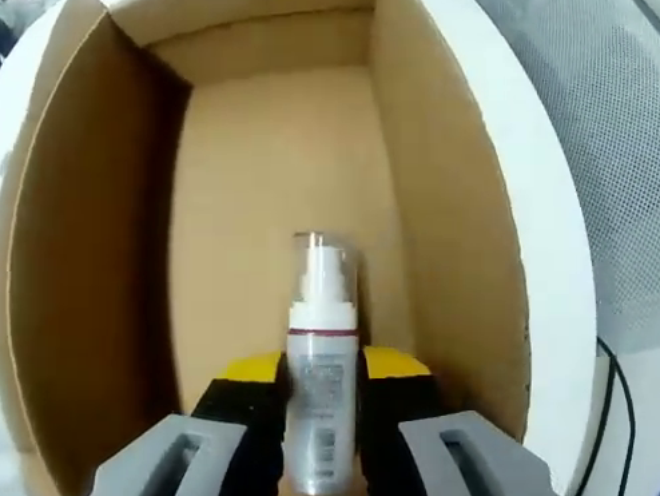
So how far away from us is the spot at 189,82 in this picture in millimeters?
154 millimeters
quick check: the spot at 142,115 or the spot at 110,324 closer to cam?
the spot at 110,324
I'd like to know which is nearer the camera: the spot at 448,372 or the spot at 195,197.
the spot at 448,372
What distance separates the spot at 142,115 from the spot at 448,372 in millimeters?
202 millimeters
